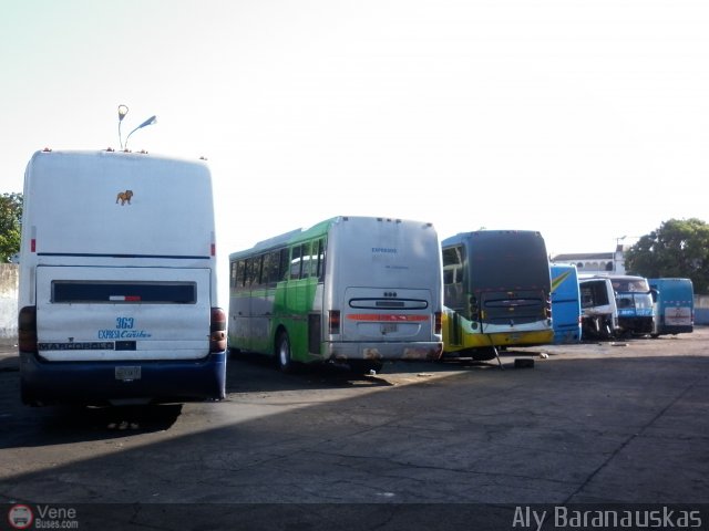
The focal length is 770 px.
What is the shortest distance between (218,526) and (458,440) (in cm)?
399

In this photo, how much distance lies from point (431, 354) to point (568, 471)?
797cm

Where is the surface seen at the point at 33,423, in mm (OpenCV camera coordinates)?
(-4440, 2185, 10633)

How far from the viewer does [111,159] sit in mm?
9773

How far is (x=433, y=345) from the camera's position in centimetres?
1545

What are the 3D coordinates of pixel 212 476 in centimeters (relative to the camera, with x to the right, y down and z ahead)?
(-138, 205, 745)

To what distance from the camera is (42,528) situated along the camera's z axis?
19.3 feet

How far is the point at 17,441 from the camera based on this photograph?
9250mm

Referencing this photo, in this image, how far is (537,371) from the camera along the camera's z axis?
18.3 metres

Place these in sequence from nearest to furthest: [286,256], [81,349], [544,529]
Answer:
1. [544,529]
2. [81,349]
3. [286,256]

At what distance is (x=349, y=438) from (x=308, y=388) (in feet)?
18.4

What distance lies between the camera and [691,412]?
37.0 feet

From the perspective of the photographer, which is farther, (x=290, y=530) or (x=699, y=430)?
(x=699, y=430)

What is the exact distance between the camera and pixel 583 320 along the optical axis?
112ft

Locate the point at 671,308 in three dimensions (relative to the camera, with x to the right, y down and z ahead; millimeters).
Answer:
(15690, 2108, 37969)

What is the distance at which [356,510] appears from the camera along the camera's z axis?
625 cm

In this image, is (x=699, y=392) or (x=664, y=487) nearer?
(x=664, y=487)

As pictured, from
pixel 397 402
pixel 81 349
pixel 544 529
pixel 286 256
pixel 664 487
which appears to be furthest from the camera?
pixel 286 256

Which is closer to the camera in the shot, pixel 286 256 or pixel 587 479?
pixel 587 479

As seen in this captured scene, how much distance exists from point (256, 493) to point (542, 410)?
6008 millimetres

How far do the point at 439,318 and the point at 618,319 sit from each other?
2270 cm

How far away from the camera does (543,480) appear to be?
7.11m

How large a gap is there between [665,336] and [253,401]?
105ft
